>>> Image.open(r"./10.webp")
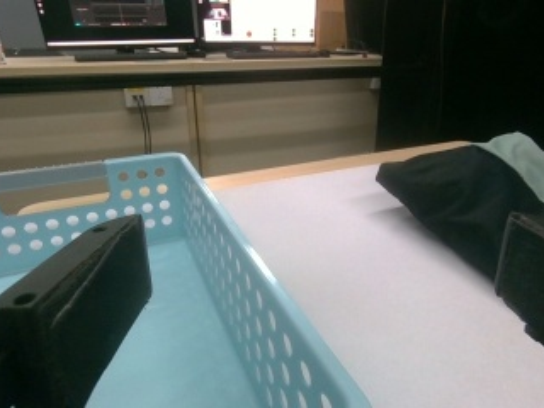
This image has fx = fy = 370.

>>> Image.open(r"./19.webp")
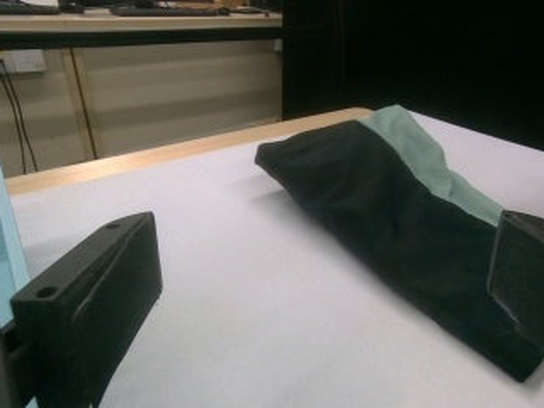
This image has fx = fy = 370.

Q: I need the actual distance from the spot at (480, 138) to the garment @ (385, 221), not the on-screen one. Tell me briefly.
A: Roughly 38.8cm in a straight line.
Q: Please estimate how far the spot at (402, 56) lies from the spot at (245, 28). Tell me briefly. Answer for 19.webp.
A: Close to 60.0cm.
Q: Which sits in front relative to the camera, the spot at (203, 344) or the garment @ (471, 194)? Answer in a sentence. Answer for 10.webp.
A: The spot at (203, 344) is in front.
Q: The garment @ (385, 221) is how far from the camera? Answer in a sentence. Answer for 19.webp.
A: That's 28.3cm.
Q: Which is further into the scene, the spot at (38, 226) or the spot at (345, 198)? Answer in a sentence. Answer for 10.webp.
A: The farther one is the spot at (345, 198).
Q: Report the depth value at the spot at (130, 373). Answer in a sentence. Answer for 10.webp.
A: Its depth is about 22.0cm.
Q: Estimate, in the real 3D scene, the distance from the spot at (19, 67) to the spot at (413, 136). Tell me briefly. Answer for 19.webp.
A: Approximately 129.7cm.
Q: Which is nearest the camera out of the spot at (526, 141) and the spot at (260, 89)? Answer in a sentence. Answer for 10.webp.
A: The spot at (526, 141) sits closer.
